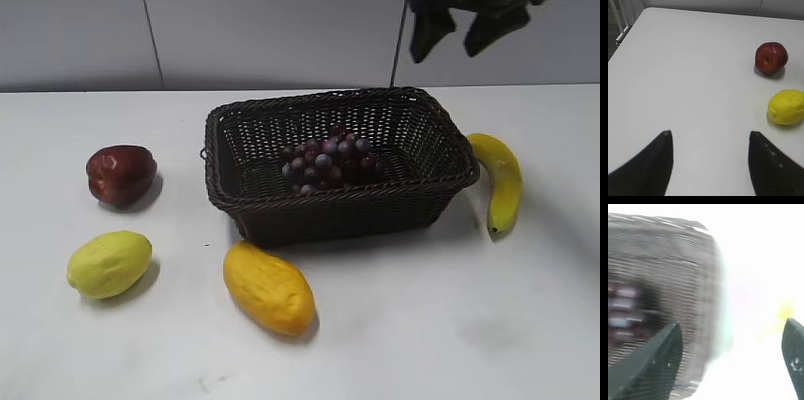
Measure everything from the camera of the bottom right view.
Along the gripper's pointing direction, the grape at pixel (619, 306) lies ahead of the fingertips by 148 millimeters.
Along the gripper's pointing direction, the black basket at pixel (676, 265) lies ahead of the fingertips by 187 millimeters.
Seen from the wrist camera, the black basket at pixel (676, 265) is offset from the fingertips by 78 millimeters left.
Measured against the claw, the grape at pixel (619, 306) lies left.
